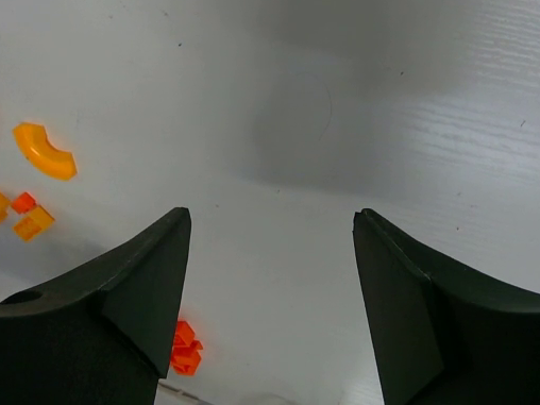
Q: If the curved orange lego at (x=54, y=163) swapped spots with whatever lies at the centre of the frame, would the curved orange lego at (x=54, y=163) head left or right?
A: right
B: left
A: A
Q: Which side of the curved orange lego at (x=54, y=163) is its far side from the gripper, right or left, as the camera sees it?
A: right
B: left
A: B
